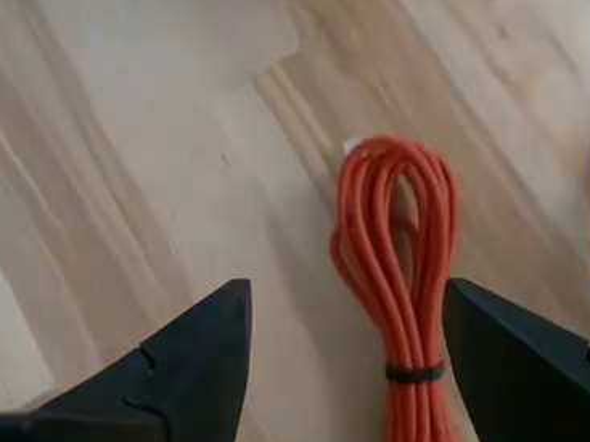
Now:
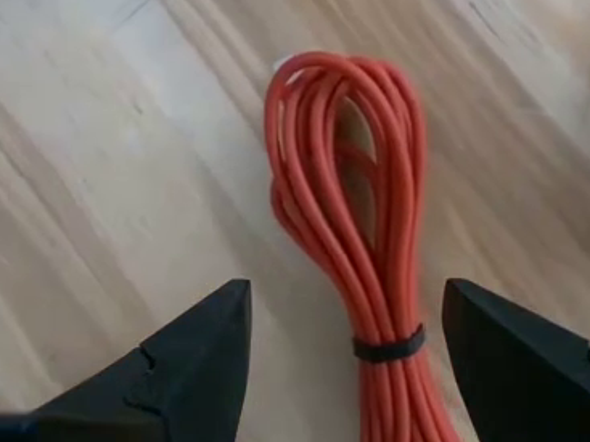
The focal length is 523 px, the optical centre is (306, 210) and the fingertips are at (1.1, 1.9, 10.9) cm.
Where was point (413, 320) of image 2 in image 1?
[439, 350]
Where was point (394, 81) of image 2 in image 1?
[440, 163]
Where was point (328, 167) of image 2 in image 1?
[384, 223]
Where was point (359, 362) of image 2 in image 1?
[388, 383]
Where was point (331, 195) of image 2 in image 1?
[384, 243]
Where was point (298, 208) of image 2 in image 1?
[357, 250]
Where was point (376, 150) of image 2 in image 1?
[419, 215]
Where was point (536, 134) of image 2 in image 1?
[536, 222]
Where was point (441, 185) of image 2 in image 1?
[463, 252]
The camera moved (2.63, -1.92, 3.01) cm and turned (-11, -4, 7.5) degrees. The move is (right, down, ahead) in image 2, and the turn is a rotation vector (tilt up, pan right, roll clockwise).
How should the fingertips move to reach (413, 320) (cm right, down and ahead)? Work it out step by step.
Match in image 1: (439, 350)
Lens distortion: small
Corrected for the turn = (439, 350) rotated by (11, 4, -7.5) degrees = (485, 228)
Shift in y = 228 - 320 = -92 px
Pixels from centre = 228 - 210 = 18 px
Depth = (focal length * move down - pixels from centre * move ahead) / shift = (523 * (-1.92) - 18 * 3.01) / (-92) = (-1004.16 - 54.18) / (-92) = -1058.34 / (-92) = 11.5 cm
Right of the camera = (x - centre x) * depth / focal length = (413 - 306) * 11.5 / 523 = 2.4 cm
Down from the camera = (y - centre y) * depth / focal length = (320 - 210) * 11.5 / 523 = 2.4 cm
From the fingertips = (right, down, depth) - fingertips = (2.4, 2.4, 11.5) - (1.1, 1.9, 10.9) = (1.3, 0.5, 0.6) cm
Would the fingertips close on that exact spot? yes
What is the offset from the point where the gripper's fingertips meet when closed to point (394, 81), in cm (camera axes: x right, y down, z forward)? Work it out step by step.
Match in image 1: (440, 163)
Lens distortion: small
Corrected for the turn = (440, 163) rotated by (11, 4, -7.5) degrees = (471, 36)
Shift in x = 471 - 394 = 77 px
Pixels from centre = 471 - 306 = 165 px
Depth = (focal length * move right - pixels from centre * move ahead) / shift = (523 * 2.63 - 165 * 3.01) / 77 = (1375.49 - 496.65) / 77 = 878.84 / 77 = 11.4 cm
Right of the camera = (x - centre x) * depth / focal length = (394 - 306) * 11.4 / 523 = 1.9 cm
Down from the camera = (y - centre y) * depth / focal length = (81 - 210) * 11.4 / 523 = -2.8 cm
From the fingertips = (right, down, depth) - fingertips = (1.9, -2.8, 11.4) - (1.1, 1.9, 10.9) = (0.8, -4.7, 0.5) cm
Would the fingertips close on that exact spot? no
